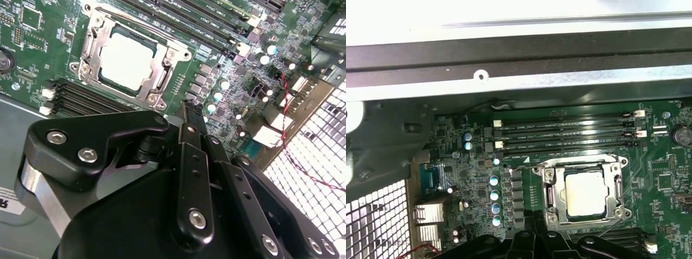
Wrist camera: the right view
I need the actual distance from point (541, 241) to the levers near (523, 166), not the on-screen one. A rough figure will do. 12cm
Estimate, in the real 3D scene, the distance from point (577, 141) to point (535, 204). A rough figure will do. 8cm
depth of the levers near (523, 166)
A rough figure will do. 22cm
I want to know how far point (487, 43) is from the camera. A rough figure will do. 7cm
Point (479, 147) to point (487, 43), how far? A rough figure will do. 16cm
